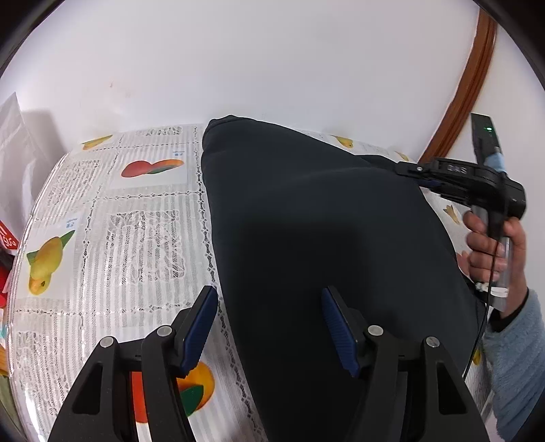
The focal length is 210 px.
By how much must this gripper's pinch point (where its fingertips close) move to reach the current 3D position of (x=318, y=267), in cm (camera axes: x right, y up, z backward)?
(3.3, 1.3, -0.8)

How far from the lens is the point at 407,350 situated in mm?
63

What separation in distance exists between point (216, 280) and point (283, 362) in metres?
0.09

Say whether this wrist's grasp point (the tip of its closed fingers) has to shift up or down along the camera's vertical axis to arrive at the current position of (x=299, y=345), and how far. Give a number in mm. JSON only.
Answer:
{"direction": "down", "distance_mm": 31}

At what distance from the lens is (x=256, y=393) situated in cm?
9.7

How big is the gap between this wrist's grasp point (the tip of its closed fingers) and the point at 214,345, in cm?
6.0

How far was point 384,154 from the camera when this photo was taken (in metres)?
0.44

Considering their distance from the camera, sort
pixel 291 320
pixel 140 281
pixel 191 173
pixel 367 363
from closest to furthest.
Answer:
pixel 367 363 → pixel 291 320 → pixel 140 281 → pixel 191 173

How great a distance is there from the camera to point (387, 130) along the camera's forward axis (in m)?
0.42

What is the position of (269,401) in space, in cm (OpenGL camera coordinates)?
(-0.1, -9.6, -9.3)

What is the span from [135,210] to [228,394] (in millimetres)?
188

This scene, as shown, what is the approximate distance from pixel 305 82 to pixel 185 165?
254mm

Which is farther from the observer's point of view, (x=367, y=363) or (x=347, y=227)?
(x=347, y=227)

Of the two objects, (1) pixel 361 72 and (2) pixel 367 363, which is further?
(1) pixel 361 72

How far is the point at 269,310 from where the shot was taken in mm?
121

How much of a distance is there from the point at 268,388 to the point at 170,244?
14.0cm

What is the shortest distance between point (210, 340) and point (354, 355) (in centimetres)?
10.5

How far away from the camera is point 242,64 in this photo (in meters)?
0.24

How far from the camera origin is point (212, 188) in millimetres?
176

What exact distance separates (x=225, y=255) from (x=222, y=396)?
101 millimetres

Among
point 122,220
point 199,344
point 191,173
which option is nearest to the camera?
point 199,344

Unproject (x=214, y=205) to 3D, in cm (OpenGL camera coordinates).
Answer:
(-4.7, 2.4, -16.5)

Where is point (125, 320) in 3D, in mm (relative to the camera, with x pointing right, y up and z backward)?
(-111, -65, -121)

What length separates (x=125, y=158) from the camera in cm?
22.1

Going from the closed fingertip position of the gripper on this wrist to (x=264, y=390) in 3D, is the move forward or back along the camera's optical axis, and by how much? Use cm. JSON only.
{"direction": "back", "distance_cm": 3.4}

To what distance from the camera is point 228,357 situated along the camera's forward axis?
5.04 inches
